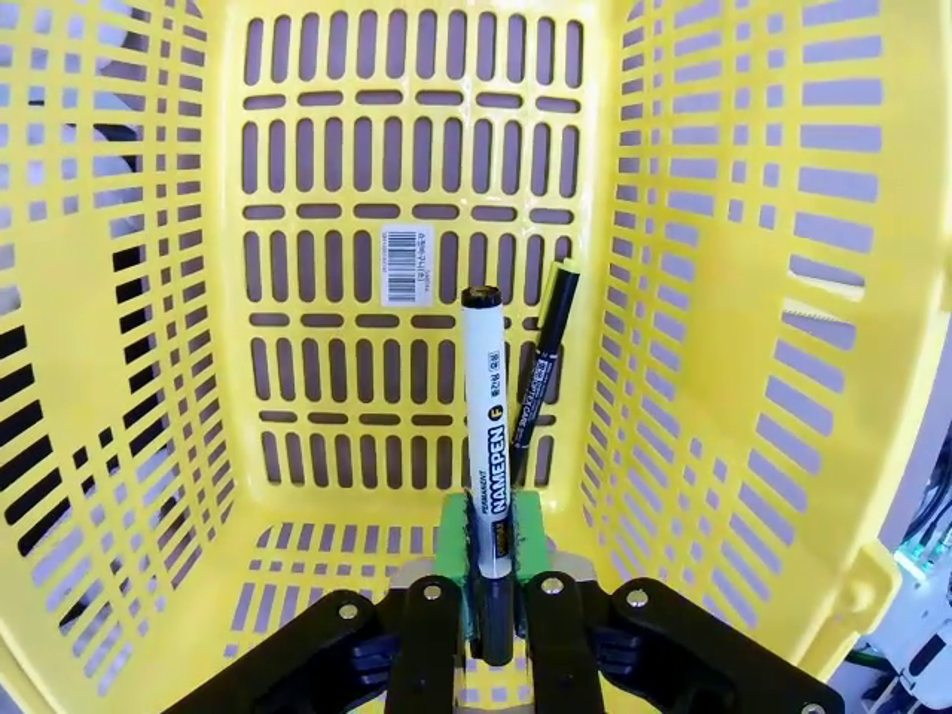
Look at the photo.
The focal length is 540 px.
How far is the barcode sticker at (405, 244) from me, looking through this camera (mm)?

250 millimetres.

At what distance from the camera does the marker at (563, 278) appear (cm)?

25.6 centimetres.

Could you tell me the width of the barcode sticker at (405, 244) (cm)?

2.5 centimetres.

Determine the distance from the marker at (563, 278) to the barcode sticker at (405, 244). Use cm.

7.8 centimetres.

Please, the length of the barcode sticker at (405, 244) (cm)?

4.0 centimetres.

